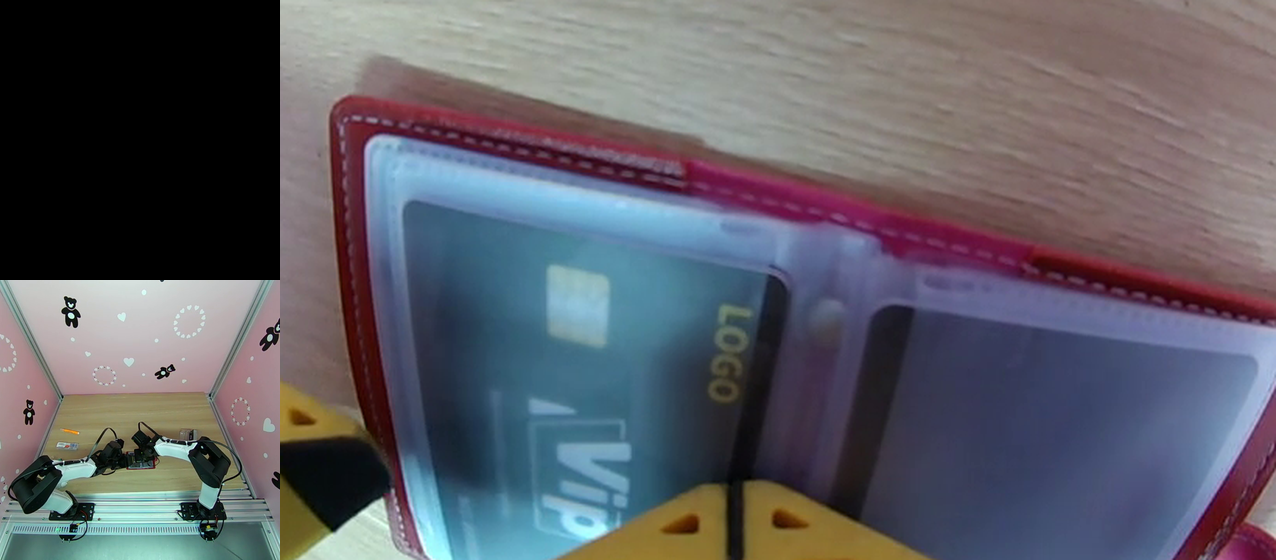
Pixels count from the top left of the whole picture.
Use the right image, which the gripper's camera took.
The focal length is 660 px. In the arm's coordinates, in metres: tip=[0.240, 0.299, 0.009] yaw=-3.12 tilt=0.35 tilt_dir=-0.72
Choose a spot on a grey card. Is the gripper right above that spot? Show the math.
Grey card: pixel (1051, 426)
Spot straight below the gripper: (748, 498)
Error right in the picture ≈ 0.041 m
Error up in the picture ≈ 0.022 m
Picture right, in the arm's axes = (cos(yaw), sin(yaw)) = (cos(-3.12), sin(-3.12)) = (-1.000, -0.022)
Picture up, in the arm's axes = (-sin(yaw), cos(yaw)) = (0.022, -1.000)
Move = error right × picture right + error up × picture up = 0.041 × (-1.000, -0.022) + 0.022 × (0.022, -1.000) = (-0.041, -0.023) m
Goal = tip + move = (0.240, 0.299) + (-0.041, -0.023) = (0.199, 0.276) m
Distance to move = √((-0.041)² + (-0.023)²) = 0.047 m
Lined up (within 0.02 m)? 0.047 ≥ 0.02, so no
